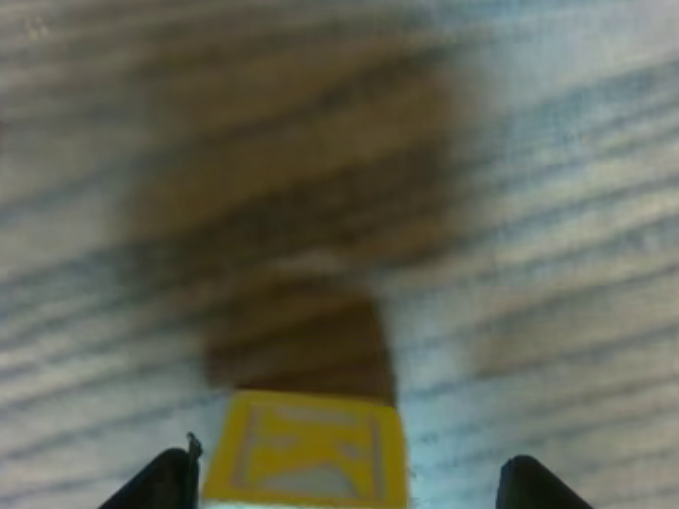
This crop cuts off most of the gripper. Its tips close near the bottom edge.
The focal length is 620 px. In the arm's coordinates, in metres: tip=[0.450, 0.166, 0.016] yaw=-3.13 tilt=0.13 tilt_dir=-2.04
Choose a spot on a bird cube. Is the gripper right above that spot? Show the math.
Bird cube: pixel (305, 489)
Going straight down, the gripper lands at: (363, 485)
Gap right in the picture ≈ -0.009 m
Gap up in the picture ≈ 0.006 m
Picture right, in the arm's axes = (cos(yaw), sin(yaw)) = (cos(-3.13), sin(-3.13)) = (-1.000, -0.012)
Picture up, in the arm's axes = (-sin(yaw), cos(yaw)) = (0.012, -1.000)
Move = gap right × picture right + gap up × picture up = -0.009 × (-1.000, -0.012) + 0.006 × (0.012, -1.000) = (0.009, -0.006) m
New position = tip + move = (0.450, 0.166) + (0.009, -0.006) = (0.459, 0.160) m
Length of the move = √(0.009² + (-0.006)²) = 0.011 m
Lined up (within 0.02 m)? 0.011 < 0.02, so yes
